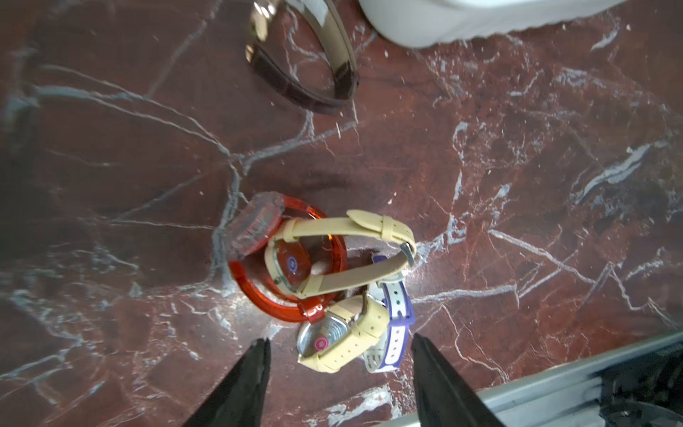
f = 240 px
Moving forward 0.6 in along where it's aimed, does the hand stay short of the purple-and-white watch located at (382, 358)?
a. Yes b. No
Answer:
a
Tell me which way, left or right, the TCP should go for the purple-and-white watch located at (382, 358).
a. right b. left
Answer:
a
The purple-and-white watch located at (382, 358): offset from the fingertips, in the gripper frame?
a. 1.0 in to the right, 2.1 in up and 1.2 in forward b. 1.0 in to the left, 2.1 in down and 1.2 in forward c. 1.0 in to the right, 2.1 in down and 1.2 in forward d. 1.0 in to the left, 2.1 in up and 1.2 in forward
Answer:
c
